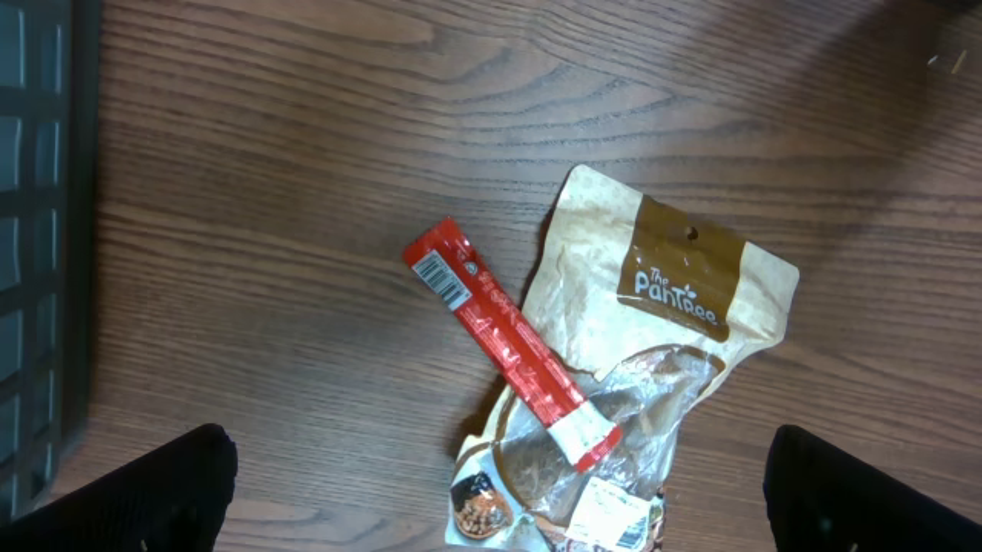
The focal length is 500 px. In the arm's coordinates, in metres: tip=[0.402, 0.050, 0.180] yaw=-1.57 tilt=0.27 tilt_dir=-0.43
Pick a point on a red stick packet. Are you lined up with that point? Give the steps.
Red stick packet: pixel (441, 258)
Where the gripper would land: (453, 270)
Error right in the image ≈ -0.007 m
Error up in the image ≈ 0.007 m
Image right, in the arm's axes = (cos(yaw), sin(yaw)) = (cos(-1.57), sin(-1.57)) = (0.001, -1.000)
Image up, in the arm's axes = (-sin(yaw), cos(yaw)) = (1.000, 0.001)
Move = error right * image right + error up * image up = -0.007 * (0.001, -1.000) + 0.007 * (1.000, 0.001) = (0.007, 0.007) m
New position = tip + move = (0.402, 0.050) + (0.007, 0.007) = (0.409, 0.057) m
Length of the move = sqrt(0.007^2 + 0.007^2) = 0.010 m
Lined up (within 0.02 m)? 0.010 < 0.02, so yes
